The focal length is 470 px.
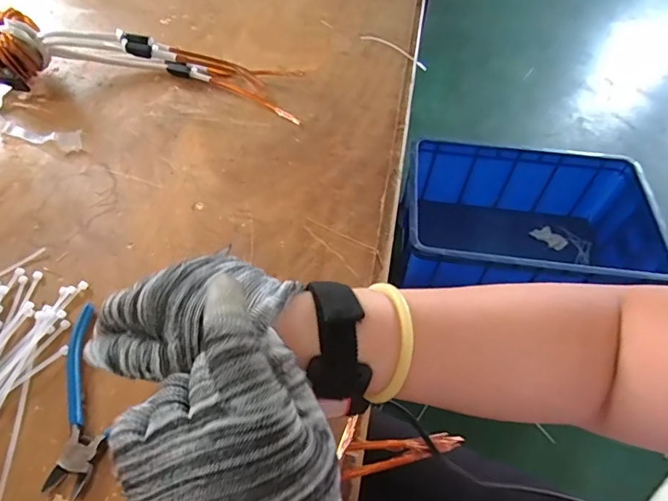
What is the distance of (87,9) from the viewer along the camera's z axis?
723mm

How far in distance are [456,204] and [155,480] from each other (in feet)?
4.487

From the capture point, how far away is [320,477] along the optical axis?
0.608 feet

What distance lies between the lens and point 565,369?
0.910ft

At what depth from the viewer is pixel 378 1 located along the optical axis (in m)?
0.756

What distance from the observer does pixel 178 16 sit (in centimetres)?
71.9

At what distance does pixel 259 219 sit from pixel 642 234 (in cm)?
121.6

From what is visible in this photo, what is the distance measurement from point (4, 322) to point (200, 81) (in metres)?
0.381

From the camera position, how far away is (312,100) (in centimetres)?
59.6

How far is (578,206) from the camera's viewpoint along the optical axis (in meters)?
1.387

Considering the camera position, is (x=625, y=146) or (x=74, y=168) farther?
(x=625, y=146)

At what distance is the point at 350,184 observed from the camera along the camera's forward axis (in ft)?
1.674

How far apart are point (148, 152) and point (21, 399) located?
0.293 m

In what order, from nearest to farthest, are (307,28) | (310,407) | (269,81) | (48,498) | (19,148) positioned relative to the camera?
(310,407)
(48,498)
(19,148)
(269,81)
(307,28)

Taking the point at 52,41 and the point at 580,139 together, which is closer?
the point at 52,41

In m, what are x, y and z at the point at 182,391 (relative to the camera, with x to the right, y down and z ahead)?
(-0.065, 0.060, 0.195)

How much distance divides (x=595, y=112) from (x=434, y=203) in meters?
0.835

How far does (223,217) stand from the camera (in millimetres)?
472

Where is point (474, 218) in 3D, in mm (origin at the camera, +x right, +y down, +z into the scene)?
(418, -95, 1434)

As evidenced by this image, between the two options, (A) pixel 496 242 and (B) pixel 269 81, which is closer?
(B) pixel 269 81

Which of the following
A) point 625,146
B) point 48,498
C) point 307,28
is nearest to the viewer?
point 48,498

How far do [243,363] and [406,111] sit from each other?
50.8cm

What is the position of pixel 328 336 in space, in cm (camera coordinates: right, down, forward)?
(-0.3, 4.6, 25.0)
